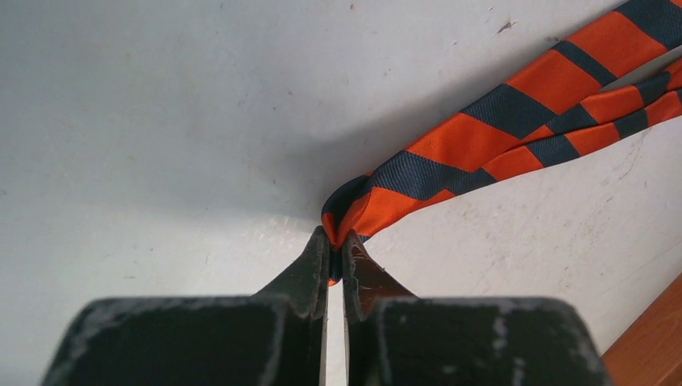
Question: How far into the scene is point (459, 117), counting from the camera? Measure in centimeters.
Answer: Close to 15.8 centimeters.

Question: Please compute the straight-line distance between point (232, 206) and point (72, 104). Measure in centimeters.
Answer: I get 6.1 centimeters.

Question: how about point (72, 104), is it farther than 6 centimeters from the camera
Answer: yes

